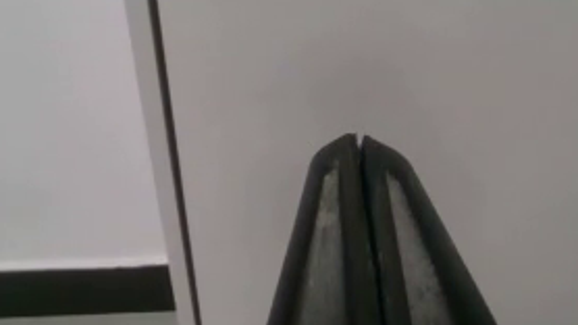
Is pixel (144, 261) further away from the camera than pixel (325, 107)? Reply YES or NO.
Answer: YES.
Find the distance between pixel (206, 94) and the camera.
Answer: Around 26.6 centimeters.
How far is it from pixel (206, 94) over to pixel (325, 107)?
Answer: Around 4.7 centimeters.
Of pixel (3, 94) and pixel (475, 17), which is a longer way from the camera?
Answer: Pixel (3, 94).
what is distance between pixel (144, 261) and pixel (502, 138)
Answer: Around 47.5 centimeters.
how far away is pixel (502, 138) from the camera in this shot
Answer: Around 29.4 centimeters.
